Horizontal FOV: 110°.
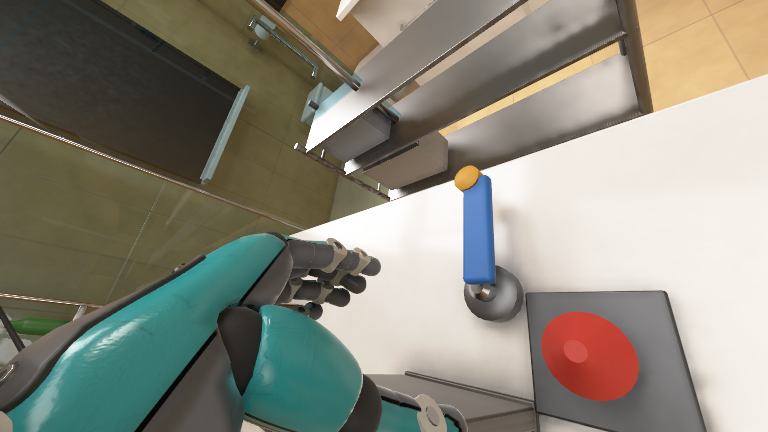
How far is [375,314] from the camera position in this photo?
0.500 metres

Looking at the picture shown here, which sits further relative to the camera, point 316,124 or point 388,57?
point 316,124

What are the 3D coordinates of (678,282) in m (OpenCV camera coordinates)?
(0.266, 0.060, 0.248)

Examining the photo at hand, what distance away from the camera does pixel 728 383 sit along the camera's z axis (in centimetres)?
21.1

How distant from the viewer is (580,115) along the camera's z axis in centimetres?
78.0

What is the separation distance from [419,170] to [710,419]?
0.944 meters

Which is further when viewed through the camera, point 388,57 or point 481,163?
point 481,163

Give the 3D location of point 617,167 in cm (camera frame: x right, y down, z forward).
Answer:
(26.7, -5.5, 31.4)

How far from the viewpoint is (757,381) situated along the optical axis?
202 mm

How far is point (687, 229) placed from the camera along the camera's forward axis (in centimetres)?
25.6

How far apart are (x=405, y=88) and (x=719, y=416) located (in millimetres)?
2518

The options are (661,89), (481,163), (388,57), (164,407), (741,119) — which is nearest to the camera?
(164,407)

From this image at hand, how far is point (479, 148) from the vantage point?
39.28 inches

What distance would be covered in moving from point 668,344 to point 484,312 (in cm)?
15.7

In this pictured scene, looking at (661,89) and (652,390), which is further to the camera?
(661,89)

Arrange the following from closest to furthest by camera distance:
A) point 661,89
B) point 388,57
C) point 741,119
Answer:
point 741,119
point 388,57
point 661,89

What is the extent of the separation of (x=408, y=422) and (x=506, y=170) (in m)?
0.410

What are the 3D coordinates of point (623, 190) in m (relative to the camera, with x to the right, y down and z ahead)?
(0.263, -0.028, 0.302)

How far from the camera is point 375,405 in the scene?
0.199 ft

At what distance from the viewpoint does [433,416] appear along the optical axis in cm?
7.2

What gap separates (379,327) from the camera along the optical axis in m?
0.482

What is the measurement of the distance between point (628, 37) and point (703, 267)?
1.659ft

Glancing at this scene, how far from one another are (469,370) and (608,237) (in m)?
0.225
